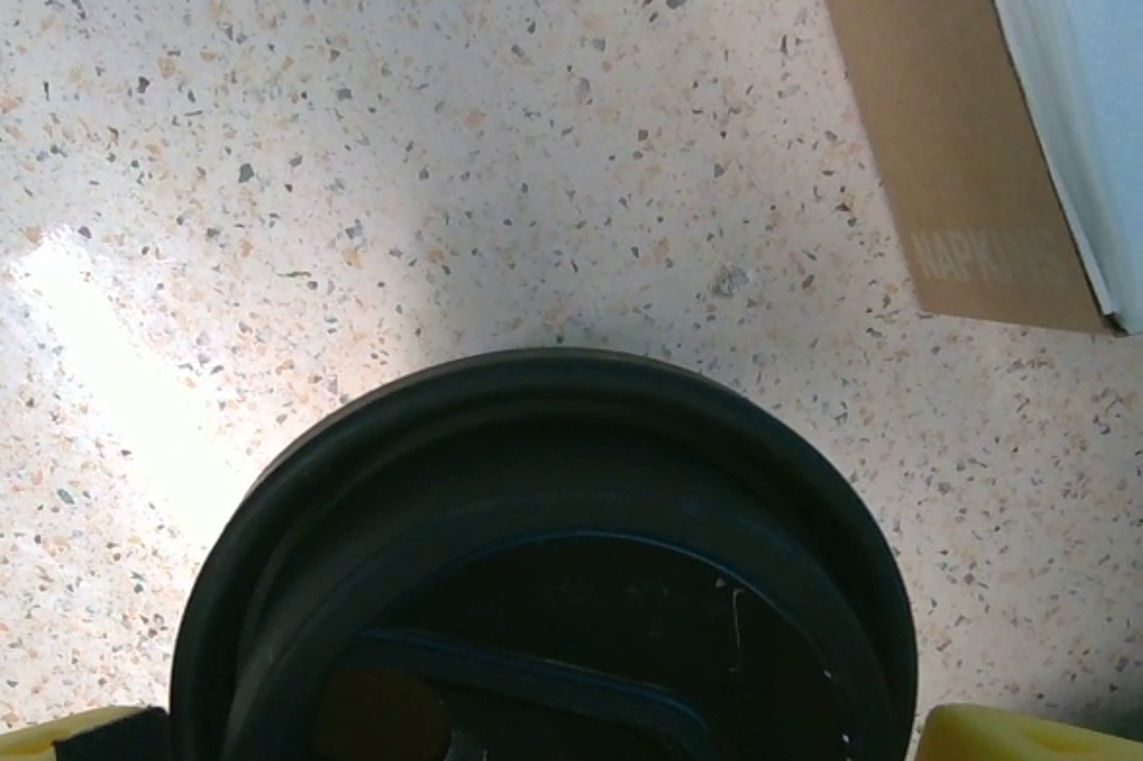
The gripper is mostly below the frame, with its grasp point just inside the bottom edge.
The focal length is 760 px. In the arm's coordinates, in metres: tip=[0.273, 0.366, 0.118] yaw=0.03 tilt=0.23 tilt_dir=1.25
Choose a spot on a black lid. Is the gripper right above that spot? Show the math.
Black lid: at (544, 628)
Spot straight below the gripper: (536, 742)
Offset right in the image ~ 0.000 m
Offset up in the image ~ 0.022 m
Image right, in the arm's axes = (cos(yaw), sin(yaw)) = (cos(0.03), sin(0.03)) = (1.000, 0.030)
Image up, in the arm's axes = (-sin(yaw), cos(yaw)) = (-0.030, 1.000)
Move = offset right * image right + offset up * image up = 0.000 * (1.000, 0.030) + 0.022 * (-0.030, 1.000) = (-0.001, 0.022) m
New position = tip + move = (0.273, 0.366) + (-0.001, 0.022) = (0.272, 0.388) m
Length of the move = sqrt((-0.001)**2 + 0.022**2) = 0.022 m
Lined up (within 0.02 m)? 0.022 >= 0.02, so no
